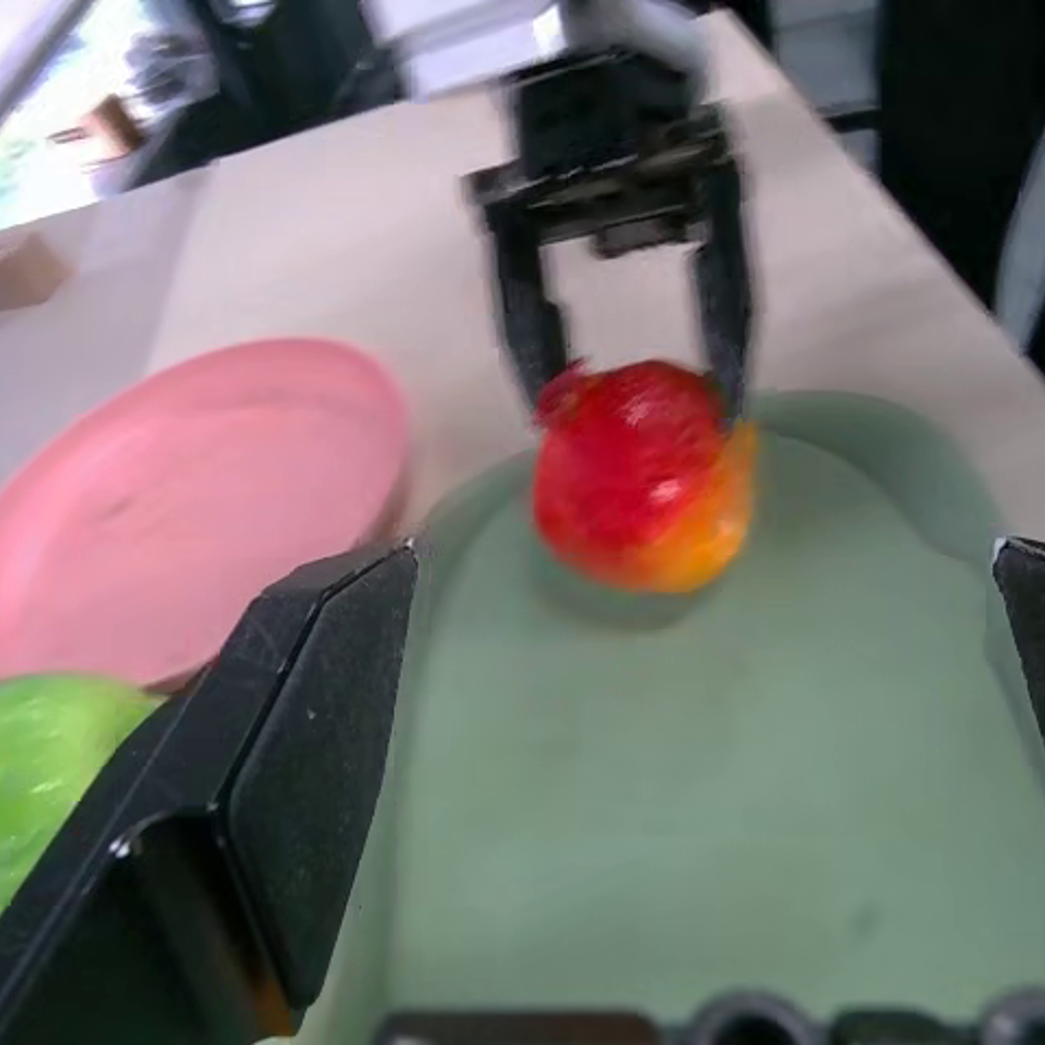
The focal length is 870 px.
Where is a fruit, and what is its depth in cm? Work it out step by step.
Location: (641, 495)
Edges: (637, 588), (650, 362)
Apparent size = √((650 − 637)² + (588 − 362)²) = 226 px
True size ≈ 6.8 cm
Depth = focal length × true size ÷ apparent size = 870 × 6.8 ÷ 226 = 26.2 cm
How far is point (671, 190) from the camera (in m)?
0.246
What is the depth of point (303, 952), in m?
0.069
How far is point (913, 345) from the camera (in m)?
0.340
